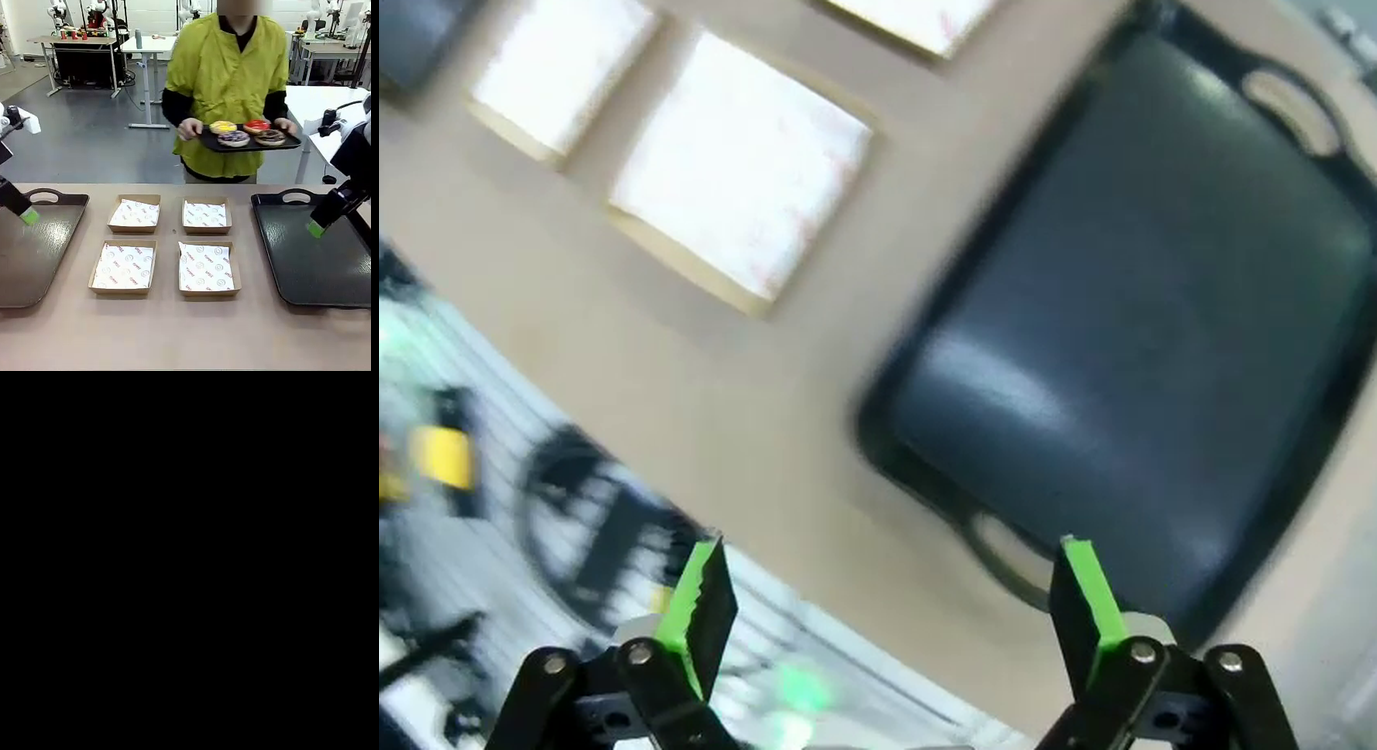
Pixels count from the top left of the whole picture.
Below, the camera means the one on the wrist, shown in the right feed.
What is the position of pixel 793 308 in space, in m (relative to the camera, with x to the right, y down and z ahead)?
(-0.054, -0.043, 0.372)

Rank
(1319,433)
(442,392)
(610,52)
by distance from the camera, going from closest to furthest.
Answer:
(1319,433) < (610,52) < (442,392)

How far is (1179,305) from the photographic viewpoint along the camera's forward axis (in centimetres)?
34.6

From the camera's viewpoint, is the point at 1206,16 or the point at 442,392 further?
the point at 442,392

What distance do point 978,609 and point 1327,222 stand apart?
38.1 centimetres

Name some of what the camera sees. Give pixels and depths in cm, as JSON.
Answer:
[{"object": "glossy black tray", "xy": [1138, 315], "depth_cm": 34.8}, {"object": "beige counter", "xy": [766, 397], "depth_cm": 37.6}]

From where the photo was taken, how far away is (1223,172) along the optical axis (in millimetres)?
342

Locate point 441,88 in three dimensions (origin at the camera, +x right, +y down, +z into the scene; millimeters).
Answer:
(-401, -267, 389)

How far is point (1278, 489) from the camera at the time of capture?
0.34 m

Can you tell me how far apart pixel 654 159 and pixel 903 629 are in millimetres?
367

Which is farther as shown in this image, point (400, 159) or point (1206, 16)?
point (400, 159)

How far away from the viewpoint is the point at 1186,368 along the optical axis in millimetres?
346

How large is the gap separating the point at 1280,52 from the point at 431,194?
0.72 m

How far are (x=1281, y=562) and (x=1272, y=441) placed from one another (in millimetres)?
93

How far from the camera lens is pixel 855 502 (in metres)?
0.37

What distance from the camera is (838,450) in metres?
0.37

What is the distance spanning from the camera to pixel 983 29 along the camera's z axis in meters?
0.36

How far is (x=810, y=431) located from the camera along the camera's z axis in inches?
14.71
